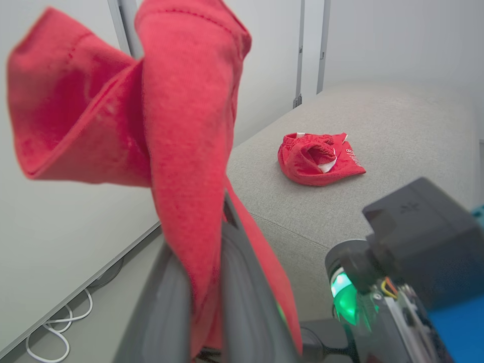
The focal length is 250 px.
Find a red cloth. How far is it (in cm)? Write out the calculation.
Pixel: (309, 150)
Edges: (321, 135), (321, 185)
Size in pixels = 185 − 135 = 50 px
True size ≈ 9.6 cm
Distance = focal length × true size / size in pixels = 250 × 9.6 / 50 = 48.0 cm
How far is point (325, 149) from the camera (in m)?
0.456
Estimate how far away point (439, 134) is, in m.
0.596
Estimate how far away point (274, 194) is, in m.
0.494
